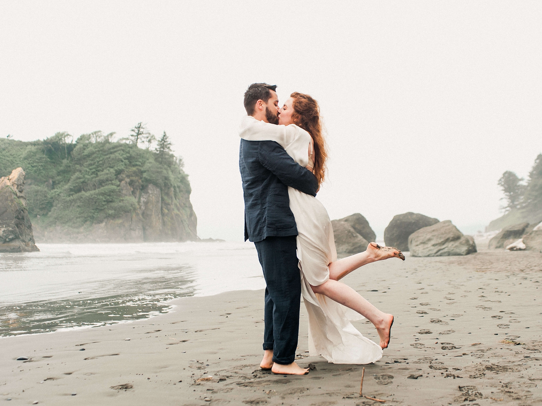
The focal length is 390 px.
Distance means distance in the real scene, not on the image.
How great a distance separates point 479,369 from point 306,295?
3.39 ft

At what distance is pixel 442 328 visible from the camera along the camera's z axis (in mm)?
3247

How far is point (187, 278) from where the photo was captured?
7868mm

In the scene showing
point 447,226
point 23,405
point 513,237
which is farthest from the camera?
point 513,237

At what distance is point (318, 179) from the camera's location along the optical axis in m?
2.63

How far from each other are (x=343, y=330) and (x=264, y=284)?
4.27m

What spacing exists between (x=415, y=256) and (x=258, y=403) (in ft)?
37.7

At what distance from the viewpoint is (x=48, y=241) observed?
4460cm

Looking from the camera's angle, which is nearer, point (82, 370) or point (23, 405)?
point (23, 405)

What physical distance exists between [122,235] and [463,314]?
46774 millimetres

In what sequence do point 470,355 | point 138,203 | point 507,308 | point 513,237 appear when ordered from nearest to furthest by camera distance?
point 470,355 < point 507,308 < point 513,237 < point 138,203

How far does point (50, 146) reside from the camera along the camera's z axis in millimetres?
52838

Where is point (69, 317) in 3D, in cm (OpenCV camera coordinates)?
(-213, 121, 414)

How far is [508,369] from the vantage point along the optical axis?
2.03 metres

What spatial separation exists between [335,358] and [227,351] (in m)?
0.84

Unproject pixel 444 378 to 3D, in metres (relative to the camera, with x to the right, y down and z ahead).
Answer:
(0.90, 0.91, 1.98)

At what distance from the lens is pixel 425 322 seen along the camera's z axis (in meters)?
3.51

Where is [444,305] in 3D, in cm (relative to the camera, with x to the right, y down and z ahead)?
(195, 115, 426)

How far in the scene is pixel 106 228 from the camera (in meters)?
45.7

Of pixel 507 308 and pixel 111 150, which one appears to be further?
pixel 111 150

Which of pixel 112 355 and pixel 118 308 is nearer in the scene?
pixel 112 355

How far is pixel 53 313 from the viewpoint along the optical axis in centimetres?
439

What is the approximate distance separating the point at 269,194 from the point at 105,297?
13.6 feet
